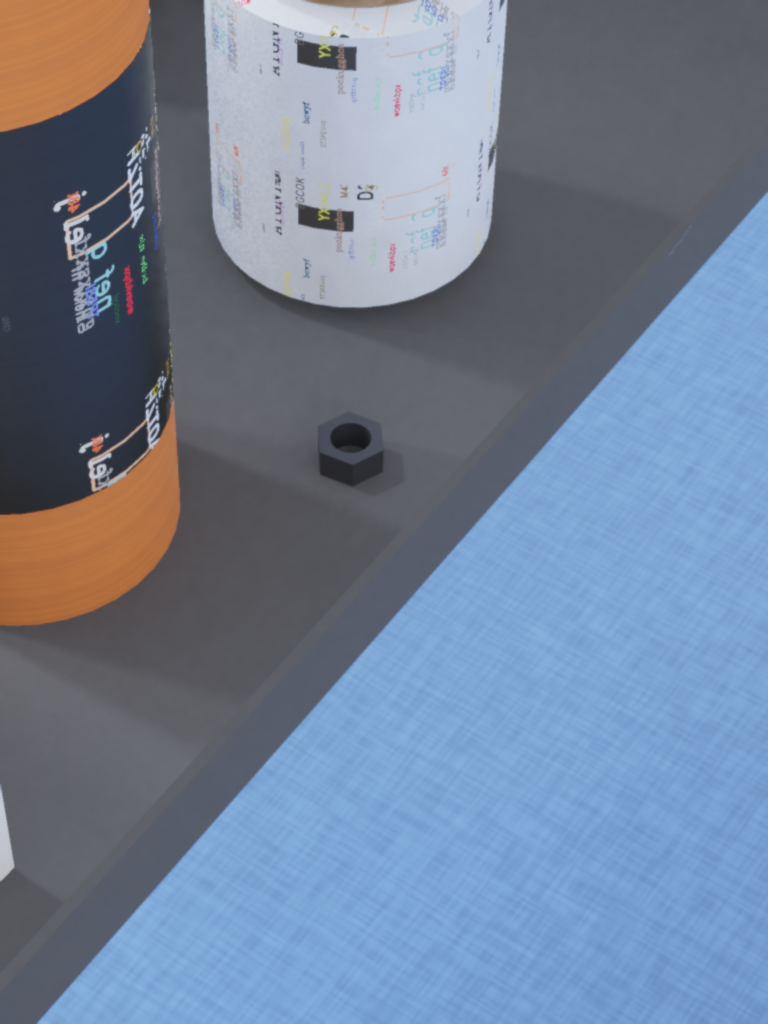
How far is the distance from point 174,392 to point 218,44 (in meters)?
0.091

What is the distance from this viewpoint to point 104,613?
57.7cm

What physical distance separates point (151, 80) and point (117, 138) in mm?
19

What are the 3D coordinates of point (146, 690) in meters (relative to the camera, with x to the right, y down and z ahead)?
(-0.056, 0.042, 0.561)

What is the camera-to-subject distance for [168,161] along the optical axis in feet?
2.254

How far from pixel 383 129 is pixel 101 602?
0.448ft

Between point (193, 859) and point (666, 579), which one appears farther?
point (666, 579)

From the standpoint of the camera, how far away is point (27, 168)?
1.546 ft

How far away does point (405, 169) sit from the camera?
1.993ft

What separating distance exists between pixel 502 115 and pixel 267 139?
12.0cm

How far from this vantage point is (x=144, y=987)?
126.9cm

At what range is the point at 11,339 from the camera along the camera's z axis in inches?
19.81

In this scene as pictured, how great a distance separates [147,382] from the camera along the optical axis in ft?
1.777

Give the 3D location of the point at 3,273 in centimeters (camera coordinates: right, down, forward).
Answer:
(-7.8, -4.9, 48.9)

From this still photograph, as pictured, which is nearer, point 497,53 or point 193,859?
point 497,53

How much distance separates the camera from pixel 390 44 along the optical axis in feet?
1.891

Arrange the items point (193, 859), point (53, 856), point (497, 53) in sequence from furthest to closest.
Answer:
point (193, 859)
point (497, 53)
point (53, 856)

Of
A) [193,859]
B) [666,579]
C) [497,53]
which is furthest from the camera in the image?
[666,579]

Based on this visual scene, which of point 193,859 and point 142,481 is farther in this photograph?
point 193,859

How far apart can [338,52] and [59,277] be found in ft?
0.383

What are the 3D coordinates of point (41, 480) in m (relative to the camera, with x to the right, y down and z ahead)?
(-0.077, -0.007, 0.537)

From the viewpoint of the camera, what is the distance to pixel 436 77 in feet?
1.935

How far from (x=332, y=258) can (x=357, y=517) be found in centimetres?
7.4
